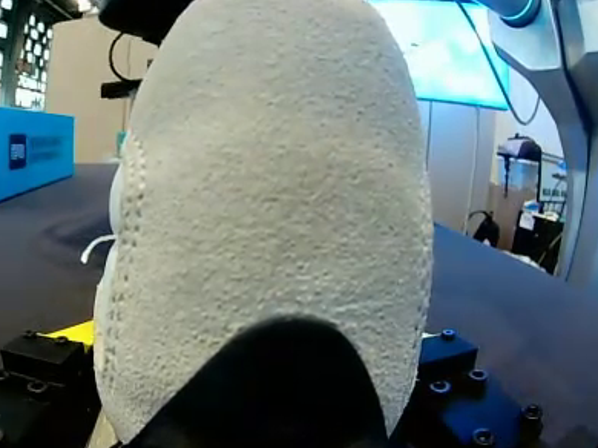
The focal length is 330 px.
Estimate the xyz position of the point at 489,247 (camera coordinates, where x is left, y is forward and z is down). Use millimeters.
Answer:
(-241, 356, 34)

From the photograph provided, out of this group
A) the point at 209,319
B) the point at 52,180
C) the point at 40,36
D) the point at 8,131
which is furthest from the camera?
the point at 40,36

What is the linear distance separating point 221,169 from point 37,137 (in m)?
0.582

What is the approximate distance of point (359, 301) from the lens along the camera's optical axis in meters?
0.052

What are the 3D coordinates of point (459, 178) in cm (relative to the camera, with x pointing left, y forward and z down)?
(-138.7, 252.3, -34.9)

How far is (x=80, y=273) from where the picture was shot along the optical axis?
18.9 centimetres

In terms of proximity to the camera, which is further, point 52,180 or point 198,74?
point 52,180

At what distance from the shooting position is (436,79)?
166.1 cm

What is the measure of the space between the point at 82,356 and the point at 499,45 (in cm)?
75.5

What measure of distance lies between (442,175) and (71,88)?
3.110m

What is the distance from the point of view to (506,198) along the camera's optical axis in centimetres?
245.9

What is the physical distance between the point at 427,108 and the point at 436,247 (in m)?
2.338

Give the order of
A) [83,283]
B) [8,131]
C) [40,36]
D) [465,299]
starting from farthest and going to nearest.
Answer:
[40,36] → [8,131] → [465,299] → [83,283]

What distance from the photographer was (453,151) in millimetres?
2445

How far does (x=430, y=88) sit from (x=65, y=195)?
1.887 metres

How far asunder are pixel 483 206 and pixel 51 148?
3.088 m

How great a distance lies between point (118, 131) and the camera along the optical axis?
7.016ft

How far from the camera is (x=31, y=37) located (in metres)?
3.868

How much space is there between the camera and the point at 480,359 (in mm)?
147

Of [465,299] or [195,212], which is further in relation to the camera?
[465,299]

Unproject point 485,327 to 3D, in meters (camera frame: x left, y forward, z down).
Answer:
(-0.124, 0.179, 0.068)

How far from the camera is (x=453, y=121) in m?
2.376
